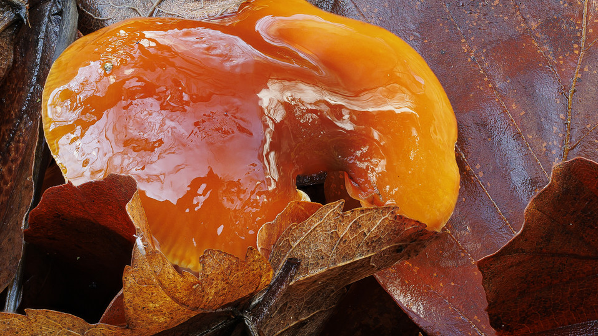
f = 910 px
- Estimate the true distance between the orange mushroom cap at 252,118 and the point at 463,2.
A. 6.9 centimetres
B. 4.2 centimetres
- B
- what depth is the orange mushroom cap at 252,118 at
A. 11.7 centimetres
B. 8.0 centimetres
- A
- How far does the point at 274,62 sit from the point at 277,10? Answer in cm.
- 1.1 centimetres
